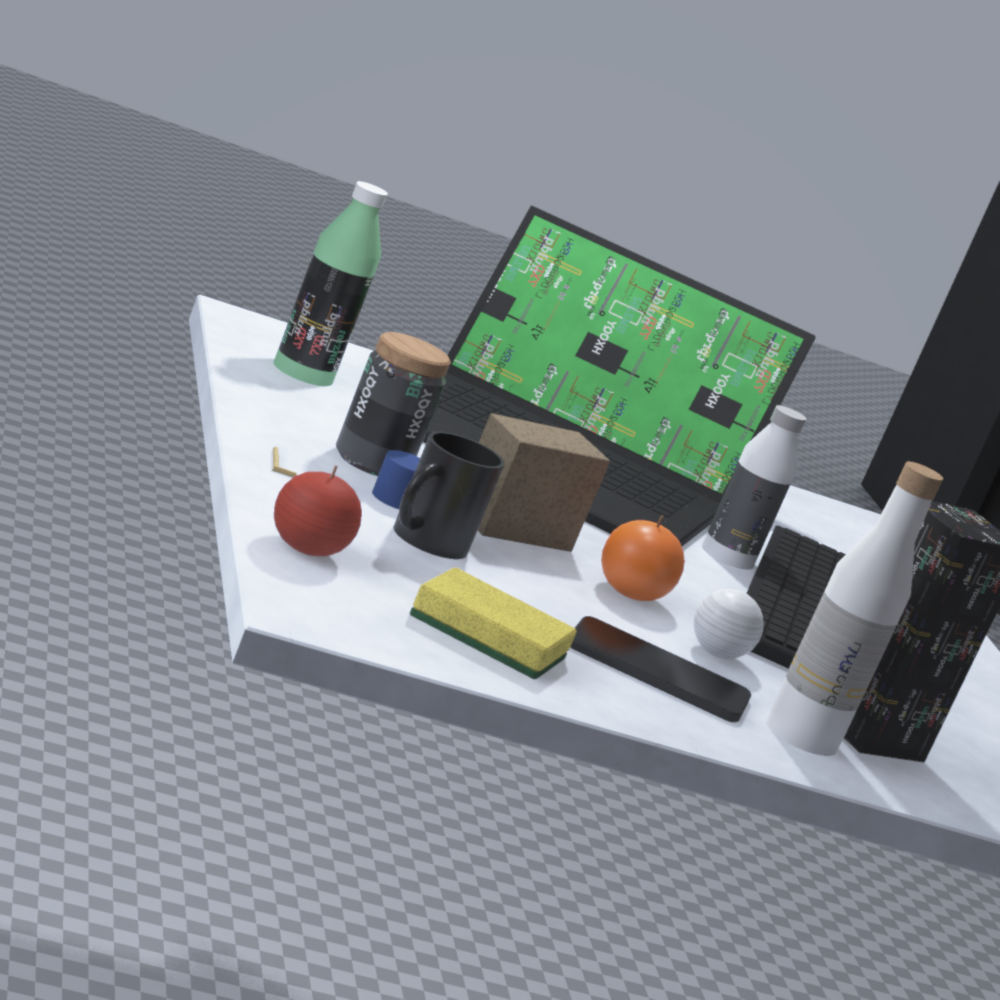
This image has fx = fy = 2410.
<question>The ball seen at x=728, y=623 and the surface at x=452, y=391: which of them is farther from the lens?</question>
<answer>the surface at x=452, y=391</answer>
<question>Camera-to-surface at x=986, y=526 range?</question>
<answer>188 cm</answer>
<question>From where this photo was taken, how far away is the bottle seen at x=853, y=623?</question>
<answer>181 cm</answer>
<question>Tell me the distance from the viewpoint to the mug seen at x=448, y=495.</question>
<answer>192 cm</answer>
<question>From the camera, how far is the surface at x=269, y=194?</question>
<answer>610 cm</answer>
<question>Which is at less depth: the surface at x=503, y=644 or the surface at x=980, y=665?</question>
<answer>the surface at x=503, y=644</answer>
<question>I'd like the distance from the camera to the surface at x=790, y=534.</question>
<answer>232 cm</answer>
